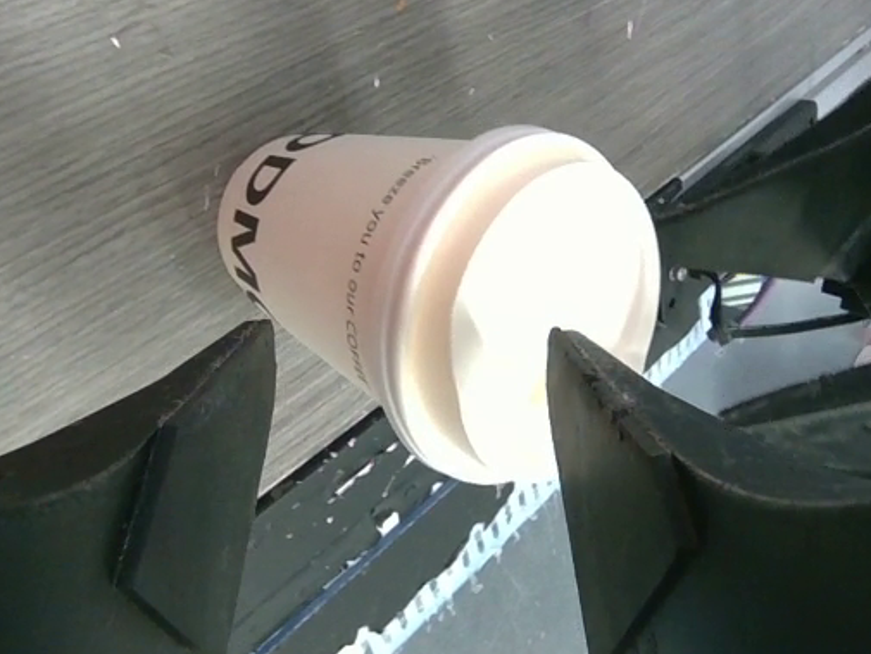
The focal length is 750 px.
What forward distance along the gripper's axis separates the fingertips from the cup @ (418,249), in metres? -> 0.019
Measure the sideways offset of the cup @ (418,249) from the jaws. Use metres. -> 0.002 to the right
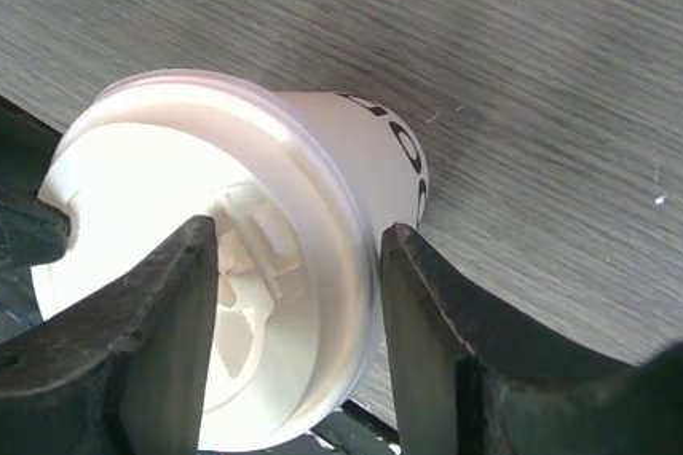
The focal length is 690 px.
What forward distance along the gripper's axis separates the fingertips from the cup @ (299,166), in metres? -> 0.007
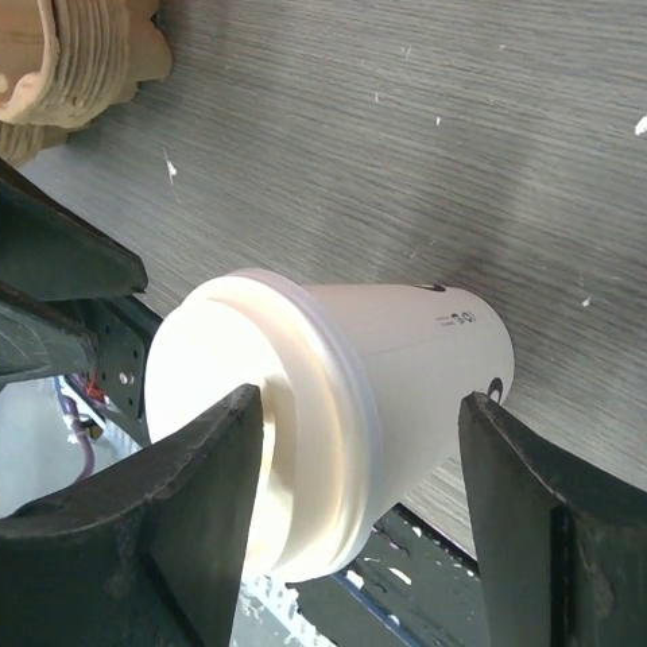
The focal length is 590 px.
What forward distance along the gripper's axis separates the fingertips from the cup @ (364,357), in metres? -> 0.012
